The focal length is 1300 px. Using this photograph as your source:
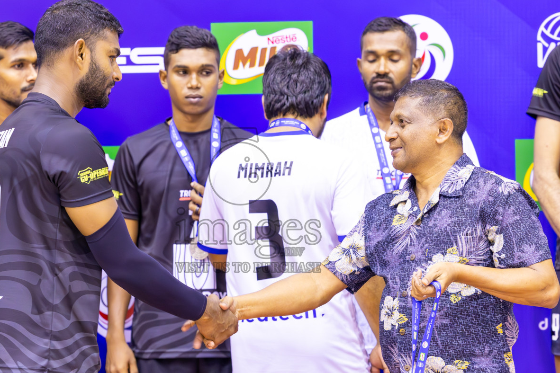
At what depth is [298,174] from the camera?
5.72 meters

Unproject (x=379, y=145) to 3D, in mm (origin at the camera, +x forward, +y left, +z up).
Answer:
(7292, -556, 232)

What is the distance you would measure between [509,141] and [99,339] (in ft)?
9.37

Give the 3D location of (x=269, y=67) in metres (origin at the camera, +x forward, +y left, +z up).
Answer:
(6.40, 0.05, 0.59)

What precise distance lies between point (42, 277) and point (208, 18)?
4.06 m

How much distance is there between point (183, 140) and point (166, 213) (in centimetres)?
49

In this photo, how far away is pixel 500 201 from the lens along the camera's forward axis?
14.2 feet

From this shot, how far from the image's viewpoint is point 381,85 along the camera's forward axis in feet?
24.3

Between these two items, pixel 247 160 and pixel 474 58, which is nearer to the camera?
pixel 247 160

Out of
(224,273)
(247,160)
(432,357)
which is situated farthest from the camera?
(224,273)

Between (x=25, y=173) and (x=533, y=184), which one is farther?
(x=533, y=184)

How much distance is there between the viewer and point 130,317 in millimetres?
8112

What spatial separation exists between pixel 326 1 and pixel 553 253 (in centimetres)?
212

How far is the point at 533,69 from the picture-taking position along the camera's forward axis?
8112 millimetres

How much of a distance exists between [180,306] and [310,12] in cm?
375

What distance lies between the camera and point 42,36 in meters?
4.81

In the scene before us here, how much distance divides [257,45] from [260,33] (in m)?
0.08

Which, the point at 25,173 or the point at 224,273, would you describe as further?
the point at 224,273

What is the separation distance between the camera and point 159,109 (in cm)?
826

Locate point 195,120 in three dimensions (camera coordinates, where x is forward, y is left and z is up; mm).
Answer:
(7385, 482, 376)

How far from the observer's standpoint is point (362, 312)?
7.04 m

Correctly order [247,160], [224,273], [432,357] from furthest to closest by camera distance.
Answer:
[224,273] → [247,160] → [432,357]

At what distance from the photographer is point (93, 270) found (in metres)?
4.60
